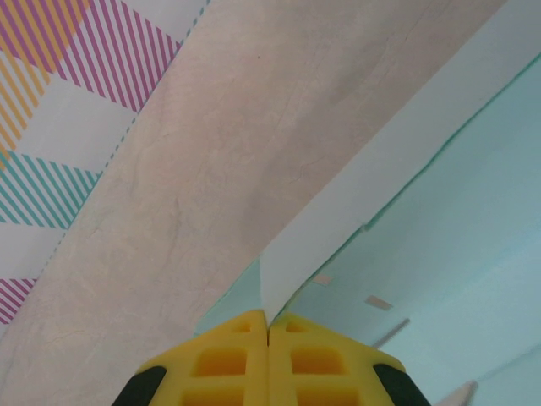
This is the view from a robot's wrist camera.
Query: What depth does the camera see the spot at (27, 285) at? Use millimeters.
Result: 427 millimeters
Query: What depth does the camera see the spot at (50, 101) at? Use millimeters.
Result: 308 millimeters
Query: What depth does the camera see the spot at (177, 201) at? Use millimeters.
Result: 293 millimeters
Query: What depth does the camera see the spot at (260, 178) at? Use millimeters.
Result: 247 millimeters
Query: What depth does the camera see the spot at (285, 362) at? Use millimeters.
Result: 64 millimeters
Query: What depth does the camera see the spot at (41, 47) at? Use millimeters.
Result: 278 millimeters
